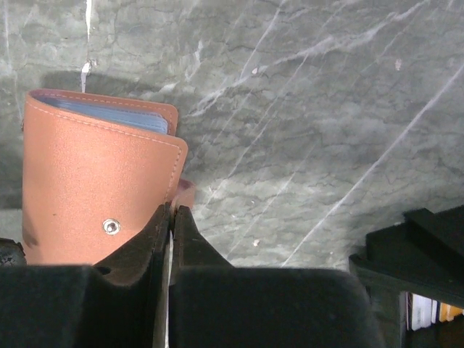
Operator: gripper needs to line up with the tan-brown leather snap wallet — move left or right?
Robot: left
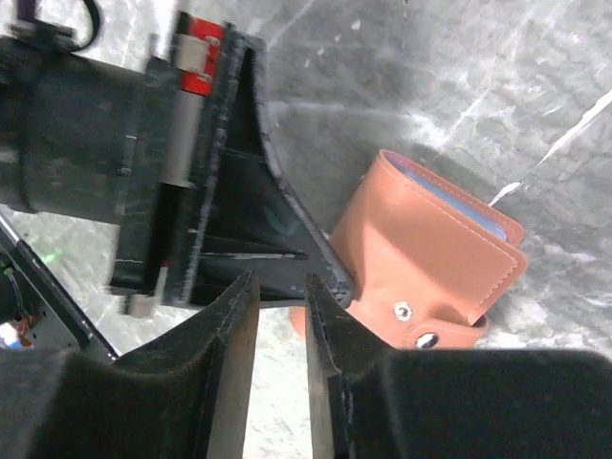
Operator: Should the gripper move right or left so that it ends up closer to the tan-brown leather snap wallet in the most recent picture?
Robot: right
